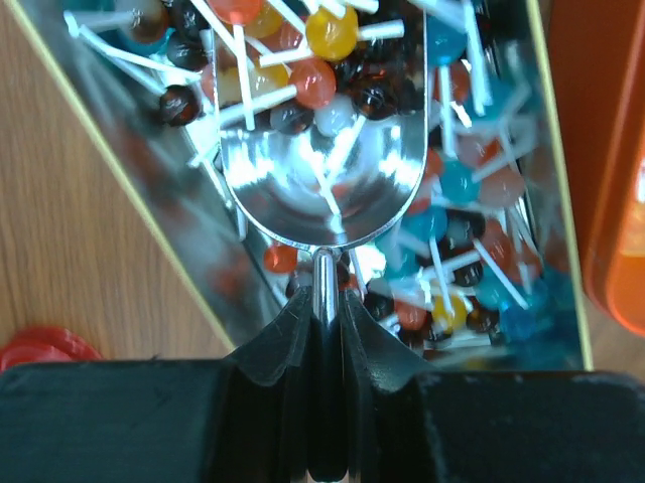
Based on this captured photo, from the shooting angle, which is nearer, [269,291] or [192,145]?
[192,145]

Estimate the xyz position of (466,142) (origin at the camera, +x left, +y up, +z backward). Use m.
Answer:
(-0.048, 0.037, -0.138)

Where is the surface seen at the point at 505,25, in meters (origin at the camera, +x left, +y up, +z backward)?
(-0.053, 0.068, -0.120)

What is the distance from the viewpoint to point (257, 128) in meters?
0.119

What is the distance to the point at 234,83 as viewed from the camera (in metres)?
0.116

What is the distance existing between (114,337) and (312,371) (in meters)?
0.169

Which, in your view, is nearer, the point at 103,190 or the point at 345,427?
the point at 345,427

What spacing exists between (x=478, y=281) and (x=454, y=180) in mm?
43

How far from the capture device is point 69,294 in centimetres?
21.1

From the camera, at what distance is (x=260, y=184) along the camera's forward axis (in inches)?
4.76

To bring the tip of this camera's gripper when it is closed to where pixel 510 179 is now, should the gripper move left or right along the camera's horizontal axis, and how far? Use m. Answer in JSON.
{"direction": "right", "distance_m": 0.066}

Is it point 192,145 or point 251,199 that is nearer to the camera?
point 251,199

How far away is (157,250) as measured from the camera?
189 mm

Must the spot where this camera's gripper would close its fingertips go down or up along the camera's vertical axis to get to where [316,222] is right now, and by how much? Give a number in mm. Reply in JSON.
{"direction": "up", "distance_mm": 25}

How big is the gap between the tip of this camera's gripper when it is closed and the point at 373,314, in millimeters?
30

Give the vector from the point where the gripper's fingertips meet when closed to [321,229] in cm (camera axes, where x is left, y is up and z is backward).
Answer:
(0.1, 2.3, 3.0)

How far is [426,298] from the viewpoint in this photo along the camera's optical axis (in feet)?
0.540

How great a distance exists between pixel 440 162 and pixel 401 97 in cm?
3.5

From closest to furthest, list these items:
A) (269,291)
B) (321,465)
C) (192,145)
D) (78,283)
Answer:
(321,465), (192,145), (269,291), (78,283)

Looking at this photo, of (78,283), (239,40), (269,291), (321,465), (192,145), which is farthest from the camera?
(78,283)

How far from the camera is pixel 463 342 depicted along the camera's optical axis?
174mm

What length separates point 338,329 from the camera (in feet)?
0.360

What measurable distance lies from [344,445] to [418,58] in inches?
4.15

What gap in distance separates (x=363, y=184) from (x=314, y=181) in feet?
0.049

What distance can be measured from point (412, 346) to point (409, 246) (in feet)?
0.163

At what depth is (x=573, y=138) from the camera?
113 mm

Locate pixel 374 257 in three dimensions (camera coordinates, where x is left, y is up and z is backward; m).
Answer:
(-0.017, -0.004, -0.158)
